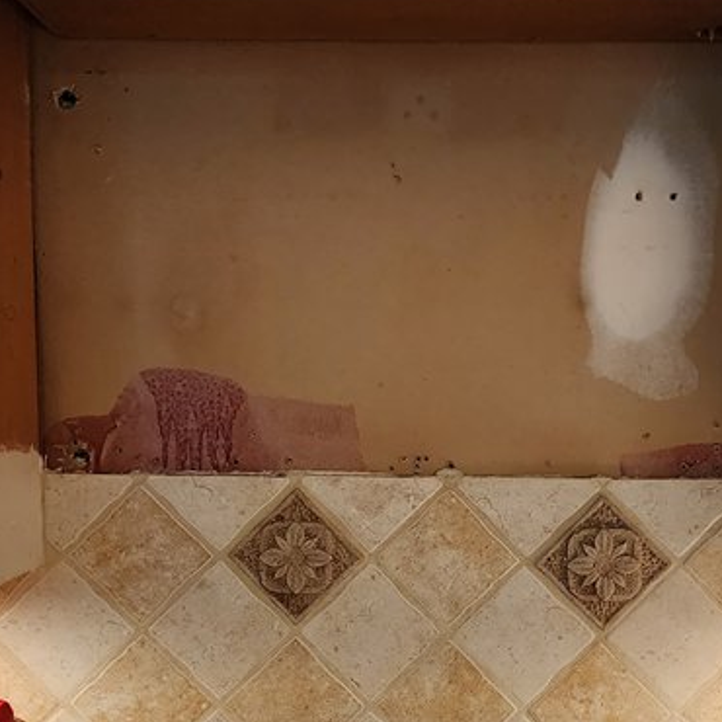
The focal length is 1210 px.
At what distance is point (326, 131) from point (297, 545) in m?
0.43

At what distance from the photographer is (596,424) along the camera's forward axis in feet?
4.16

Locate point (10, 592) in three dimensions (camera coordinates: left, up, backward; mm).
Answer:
(376, -249, -1297)

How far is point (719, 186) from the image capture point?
1257 mm

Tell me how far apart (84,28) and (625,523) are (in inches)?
29.1

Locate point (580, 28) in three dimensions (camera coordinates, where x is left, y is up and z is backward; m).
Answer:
(-0.21, 0.32, -1.20)

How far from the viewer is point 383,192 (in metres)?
1.28

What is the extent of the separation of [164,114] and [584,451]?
56 centimetres

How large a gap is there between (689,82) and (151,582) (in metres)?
0.76

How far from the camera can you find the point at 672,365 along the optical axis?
49.6 inches

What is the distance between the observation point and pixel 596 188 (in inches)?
49.7

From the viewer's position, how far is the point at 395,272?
50.2 inches

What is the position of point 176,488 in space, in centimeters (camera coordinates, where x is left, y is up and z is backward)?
(20, -14, -129)

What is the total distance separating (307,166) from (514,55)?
24cm

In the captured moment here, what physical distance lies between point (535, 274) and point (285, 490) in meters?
0.35

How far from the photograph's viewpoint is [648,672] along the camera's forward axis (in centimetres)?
125

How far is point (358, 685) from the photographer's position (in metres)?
1.27

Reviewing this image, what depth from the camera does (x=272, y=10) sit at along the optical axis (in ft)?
3.76
